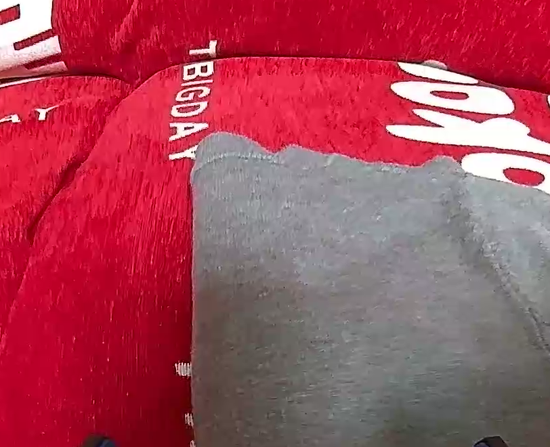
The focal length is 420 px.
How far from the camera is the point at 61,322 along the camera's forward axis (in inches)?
8.59

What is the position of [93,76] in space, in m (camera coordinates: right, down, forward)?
(-0.220, -0.191, 0.465)

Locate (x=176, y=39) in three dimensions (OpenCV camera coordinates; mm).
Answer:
(-106, -205, 419)

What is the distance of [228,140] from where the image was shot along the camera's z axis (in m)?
0.237

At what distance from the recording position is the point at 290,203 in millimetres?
207

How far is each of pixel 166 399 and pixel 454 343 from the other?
5.33 inches

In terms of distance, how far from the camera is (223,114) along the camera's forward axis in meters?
0.349

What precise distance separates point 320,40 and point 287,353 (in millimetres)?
355

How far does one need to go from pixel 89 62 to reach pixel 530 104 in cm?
50.2

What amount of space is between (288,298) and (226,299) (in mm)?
26

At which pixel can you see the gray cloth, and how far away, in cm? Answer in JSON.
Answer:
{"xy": [384, 370], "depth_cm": 14.8}

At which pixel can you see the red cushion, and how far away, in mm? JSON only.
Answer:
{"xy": [72, 289], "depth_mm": 233}

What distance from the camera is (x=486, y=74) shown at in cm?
42.2

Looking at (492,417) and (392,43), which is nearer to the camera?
(492,417)

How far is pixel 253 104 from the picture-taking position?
0.361 meters

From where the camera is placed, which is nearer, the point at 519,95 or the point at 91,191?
the point at 91,191

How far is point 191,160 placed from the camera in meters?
0.301

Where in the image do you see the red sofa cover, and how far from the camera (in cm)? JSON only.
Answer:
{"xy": [72, 330], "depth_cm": 21.3}

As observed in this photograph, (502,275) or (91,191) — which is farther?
(91,191)

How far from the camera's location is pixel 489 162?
0.310m
